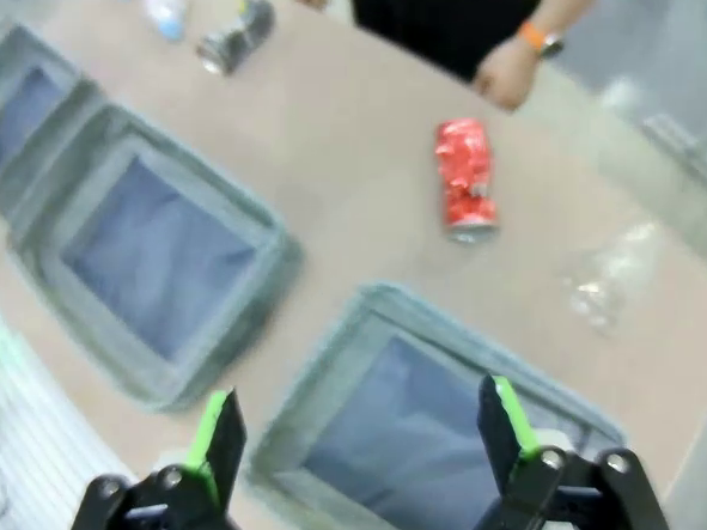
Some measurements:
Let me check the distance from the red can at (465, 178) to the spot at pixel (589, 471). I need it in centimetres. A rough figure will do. I get 38 cm.
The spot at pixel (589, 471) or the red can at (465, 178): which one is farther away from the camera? I'd go with the red can at (465, 178).
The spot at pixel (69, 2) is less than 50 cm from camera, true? no
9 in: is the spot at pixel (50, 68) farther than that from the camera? yes
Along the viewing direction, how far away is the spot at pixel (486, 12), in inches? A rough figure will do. 22 in or so.
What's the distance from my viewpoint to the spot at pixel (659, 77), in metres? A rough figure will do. 1.30 m.
